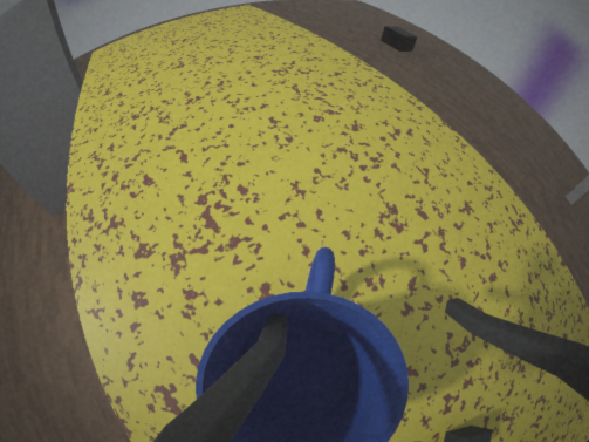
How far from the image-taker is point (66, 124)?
685 mm

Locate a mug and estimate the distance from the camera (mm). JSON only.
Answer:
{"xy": [314, 382], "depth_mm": 157}

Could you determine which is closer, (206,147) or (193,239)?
(193,239)

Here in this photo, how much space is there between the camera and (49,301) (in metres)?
0.740

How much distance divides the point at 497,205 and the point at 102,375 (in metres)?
0.476

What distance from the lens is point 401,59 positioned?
2070 millimetres

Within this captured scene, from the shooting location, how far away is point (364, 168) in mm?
262

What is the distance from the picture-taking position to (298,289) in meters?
0.195

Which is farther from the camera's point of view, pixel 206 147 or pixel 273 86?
pixel 273 86

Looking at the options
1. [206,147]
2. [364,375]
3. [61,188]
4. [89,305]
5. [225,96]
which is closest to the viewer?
[364,375]

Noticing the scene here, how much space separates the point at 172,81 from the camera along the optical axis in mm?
331

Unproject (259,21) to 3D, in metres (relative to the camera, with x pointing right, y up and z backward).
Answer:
(-0.098, 0.521, -0.497)

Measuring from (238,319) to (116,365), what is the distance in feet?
0.522

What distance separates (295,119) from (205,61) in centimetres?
24.3

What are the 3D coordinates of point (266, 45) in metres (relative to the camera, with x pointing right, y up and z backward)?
(-0.060, 0.355, -0.411)

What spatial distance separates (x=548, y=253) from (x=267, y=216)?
39.7 cm

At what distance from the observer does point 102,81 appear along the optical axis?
0.341 metres

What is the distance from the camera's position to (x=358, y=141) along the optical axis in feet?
0.927
